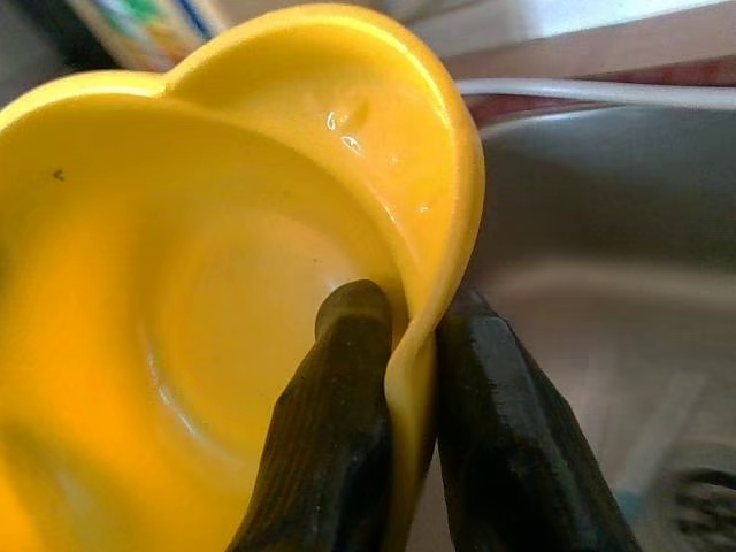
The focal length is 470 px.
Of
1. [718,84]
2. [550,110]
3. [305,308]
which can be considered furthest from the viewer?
[550,110]

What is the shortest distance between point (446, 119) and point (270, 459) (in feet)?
0.169

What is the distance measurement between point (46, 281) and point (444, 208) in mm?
105

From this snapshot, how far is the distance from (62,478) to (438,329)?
0.386ft

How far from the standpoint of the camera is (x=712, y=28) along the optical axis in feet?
0.827

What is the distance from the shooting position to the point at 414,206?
0.241 feet

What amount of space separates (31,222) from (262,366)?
0.212ft

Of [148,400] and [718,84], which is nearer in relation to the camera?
[148,400]

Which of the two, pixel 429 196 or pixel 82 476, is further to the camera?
pixel 82 476

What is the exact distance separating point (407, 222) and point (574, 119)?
0.234 meters

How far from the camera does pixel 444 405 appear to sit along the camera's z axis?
0.213ft

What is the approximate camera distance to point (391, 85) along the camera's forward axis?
7.0cm

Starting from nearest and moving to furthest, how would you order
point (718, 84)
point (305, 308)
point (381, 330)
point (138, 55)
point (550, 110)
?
point (381, 330) → point (305, 308) → point (718, 84) → point (550, 110) → point (138, 55)

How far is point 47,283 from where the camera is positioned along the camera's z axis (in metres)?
0.115

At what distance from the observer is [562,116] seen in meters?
0.267

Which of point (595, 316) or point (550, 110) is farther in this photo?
point (595, 316)

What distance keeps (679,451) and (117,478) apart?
0.300m

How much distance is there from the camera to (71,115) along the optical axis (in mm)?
79

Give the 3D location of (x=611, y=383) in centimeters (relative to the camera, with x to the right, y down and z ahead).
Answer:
(16.7, 8.0, 30.7)

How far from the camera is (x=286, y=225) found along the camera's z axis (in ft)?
0.369

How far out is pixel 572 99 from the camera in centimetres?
26.4

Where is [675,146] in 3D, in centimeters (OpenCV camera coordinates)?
(16.6, -6.4, 24.2)

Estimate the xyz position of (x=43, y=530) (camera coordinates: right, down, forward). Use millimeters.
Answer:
(-86, 71, 120)
